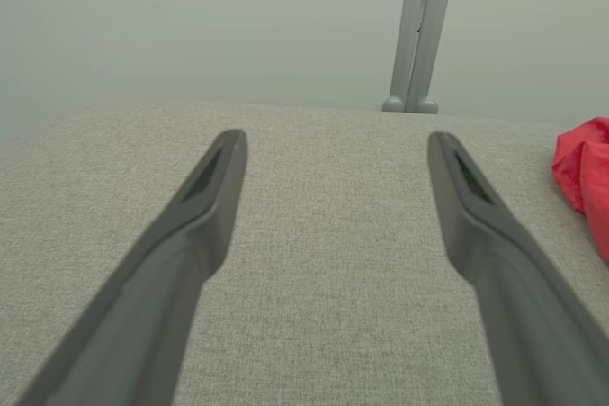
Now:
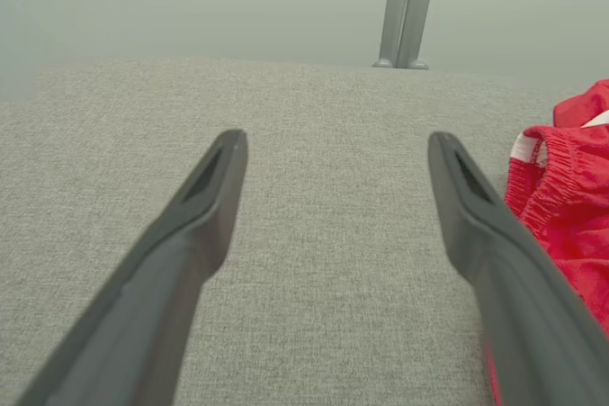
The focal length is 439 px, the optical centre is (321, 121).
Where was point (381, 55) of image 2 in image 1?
[392, 92]
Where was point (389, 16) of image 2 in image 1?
[400, 55]
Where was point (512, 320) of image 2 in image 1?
on the gripper
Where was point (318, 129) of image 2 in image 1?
[338, 180]
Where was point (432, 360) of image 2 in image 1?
out of view
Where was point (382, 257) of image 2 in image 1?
[403, 313]
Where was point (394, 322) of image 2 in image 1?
[416, 380]
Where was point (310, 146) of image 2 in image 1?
[331, 198]
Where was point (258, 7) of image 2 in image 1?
[273, 46]
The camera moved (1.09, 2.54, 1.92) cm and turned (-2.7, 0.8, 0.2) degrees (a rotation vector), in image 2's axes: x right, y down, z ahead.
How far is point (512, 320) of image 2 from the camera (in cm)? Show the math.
Match in image 1: it moves with the camera, so can't triangulate
Depth ≈ 6.4 cm
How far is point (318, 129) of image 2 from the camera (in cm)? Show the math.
Match in image 1: (338, 180)
Lens distortion: small
With the camera's turn undone = (338, 180) rotated by (2.7, -0.8, -0.2) degrees = (332, 159)
Parallax in y = 159 - 129 = 30 px
Pixels from centre = 159 - 121 = 38 px
Depth = (focal length * move down - pixels from centre * move ahead) / parallax = (439 * 2.54 - 38 * 1.92) / 30 = (1115.06 - 72.96) / 30 = 1042.1 / 30 = 34.7 cm
